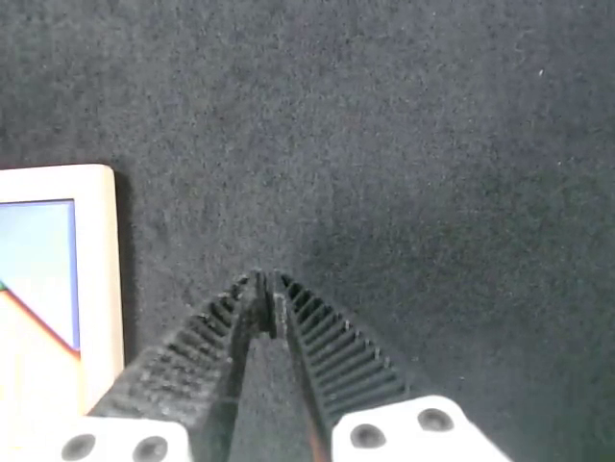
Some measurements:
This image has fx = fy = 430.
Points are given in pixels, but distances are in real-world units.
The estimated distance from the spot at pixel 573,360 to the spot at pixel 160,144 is 0.158 m.
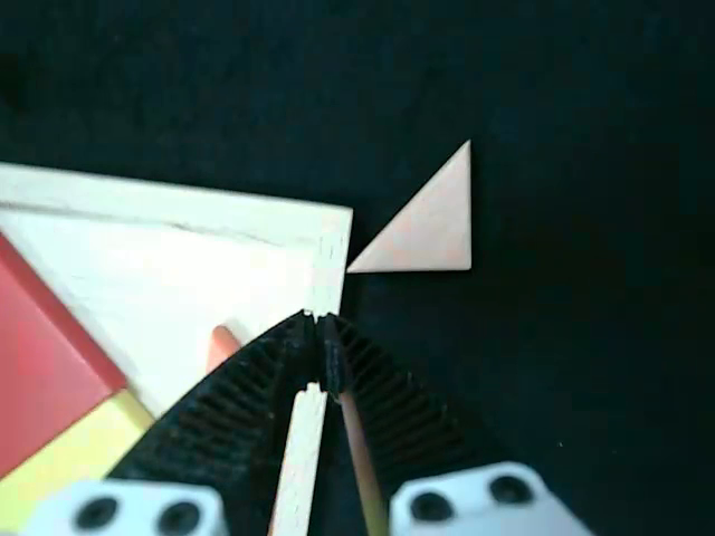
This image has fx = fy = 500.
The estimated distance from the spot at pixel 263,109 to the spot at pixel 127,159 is 0.042 m.
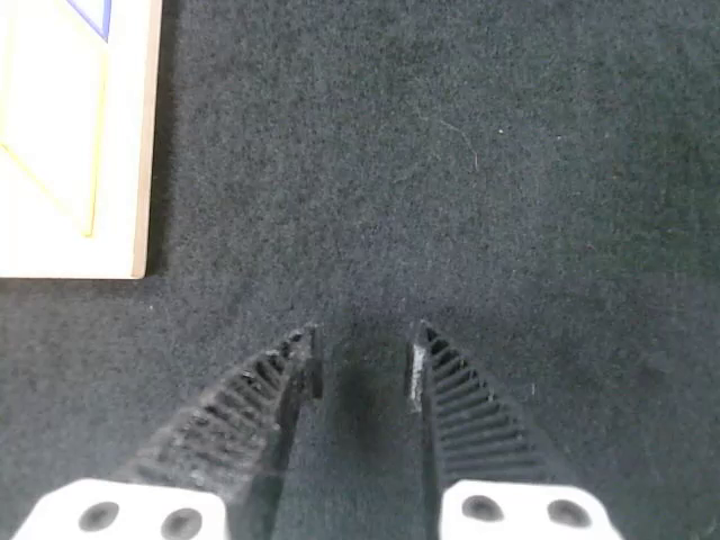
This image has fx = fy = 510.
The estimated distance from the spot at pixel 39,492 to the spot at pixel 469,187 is 0.147 m.
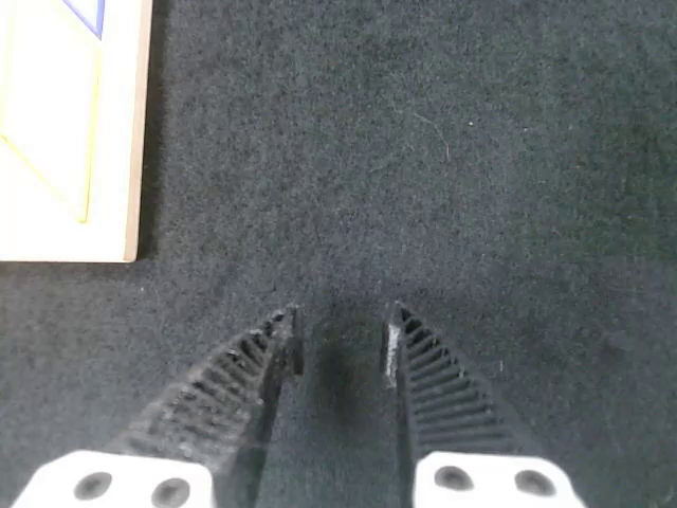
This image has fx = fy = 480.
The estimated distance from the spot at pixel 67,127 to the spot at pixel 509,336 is 0.141 m.
